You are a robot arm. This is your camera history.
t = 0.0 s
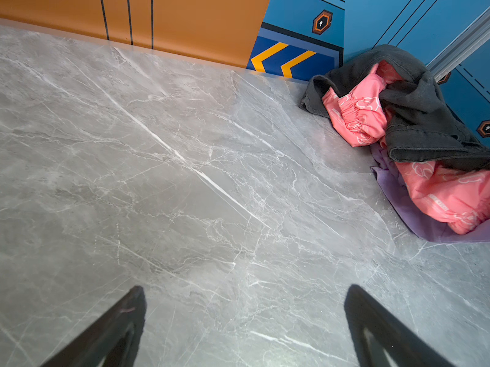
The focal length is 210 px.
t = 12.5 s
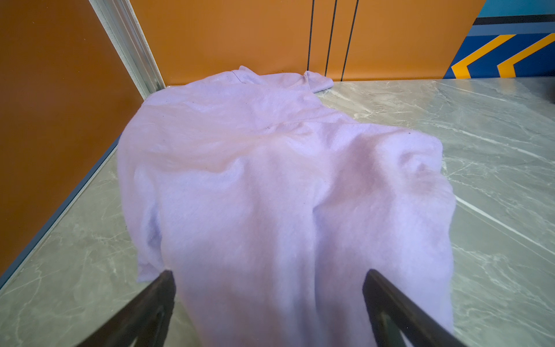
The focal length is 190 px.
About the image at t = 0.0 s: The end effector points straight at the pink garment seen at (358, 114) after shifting 23.3 centimeters to the right and 1.2 centimeters up.
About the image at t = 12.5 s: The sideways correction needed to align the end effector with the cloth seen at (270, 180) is 0.1 centimeters to the right.
